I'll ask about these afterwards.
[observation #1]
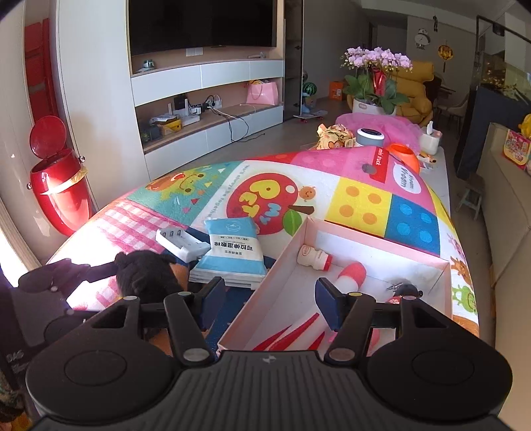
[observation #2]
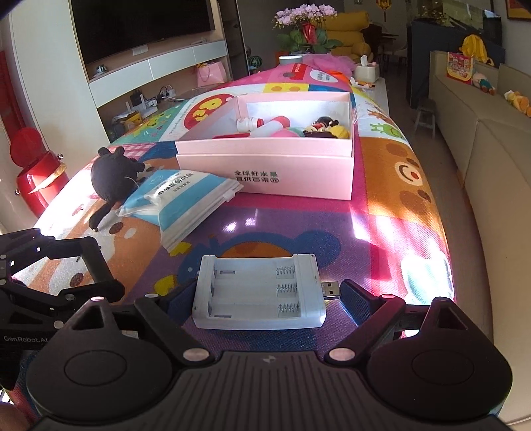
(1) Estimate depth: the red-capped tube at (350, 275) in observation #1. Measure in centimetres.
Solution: 28.1 cm
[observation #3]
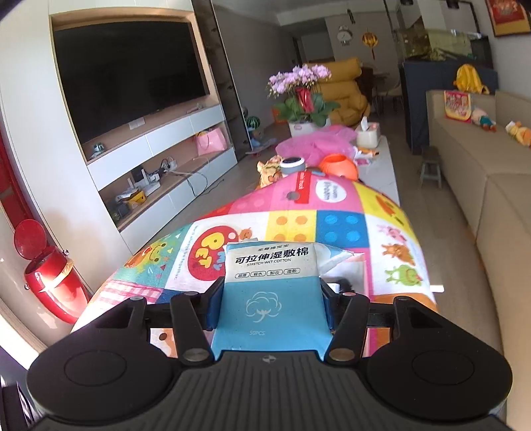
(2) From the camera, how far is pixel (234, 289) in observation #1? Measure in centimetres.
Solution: 30.3 cm
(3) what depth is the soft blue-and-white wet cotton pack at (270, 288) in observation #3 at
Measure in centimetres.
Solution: 11.3 cm
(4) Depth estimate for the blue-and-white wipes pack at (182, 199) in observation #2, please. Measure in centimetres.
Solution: 22.3 cm
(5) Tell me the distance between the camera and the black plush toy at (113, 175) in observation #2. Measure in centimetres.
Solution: 28.5 cm
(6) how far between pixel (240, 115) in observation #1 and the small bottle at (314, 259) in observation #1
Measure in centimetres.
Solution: 204.2 cm
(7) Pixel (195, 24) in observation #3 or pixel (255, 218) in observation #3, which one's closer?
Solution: Pixel (255, 218) in observation #3
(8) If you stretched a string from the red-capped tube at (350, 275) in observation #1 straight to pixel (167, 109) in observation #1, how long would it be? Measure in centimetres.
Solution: 199.9 cm
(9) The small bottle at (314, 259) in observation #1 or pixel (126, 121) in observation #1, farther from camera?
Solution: Pixel (126, 121) in observation #1
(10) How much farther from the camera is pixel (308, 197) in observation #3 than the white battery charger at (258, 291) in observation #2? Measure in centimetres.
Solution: 40.2 cm
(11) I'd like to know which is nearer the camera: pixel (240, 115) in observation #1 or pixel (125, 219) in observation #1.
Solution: Pixel (125, 219) in observation #1
